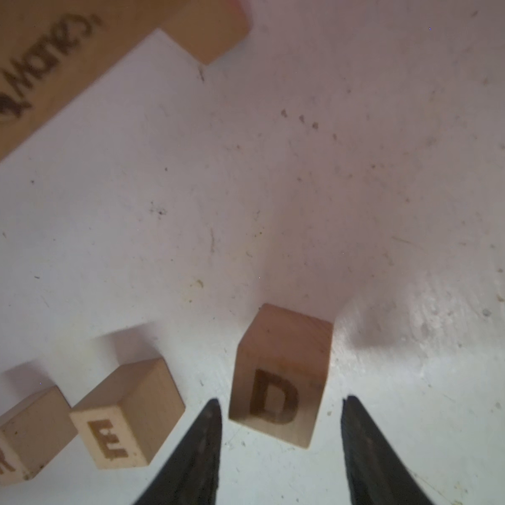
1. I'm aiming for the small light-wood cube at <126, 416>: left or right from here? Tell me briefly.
I'm going with left.
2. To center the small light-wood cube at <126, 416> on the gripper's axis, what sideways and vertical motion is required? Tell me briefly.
Shift 67 millimetres left and 21 millimetres down.
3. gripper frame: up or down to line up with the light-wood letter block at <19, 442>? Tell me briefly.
You'd move down.
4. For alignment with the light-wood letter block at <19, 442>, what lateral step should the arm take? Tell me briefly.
Close to 140 millimetres left.
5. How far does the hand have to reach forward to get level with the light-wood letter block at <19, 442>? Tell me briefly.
Around 26 millimetres to go.
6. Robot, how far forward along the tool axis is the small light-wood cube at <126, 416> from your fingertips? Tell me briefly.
That'd be 13 millimetres.
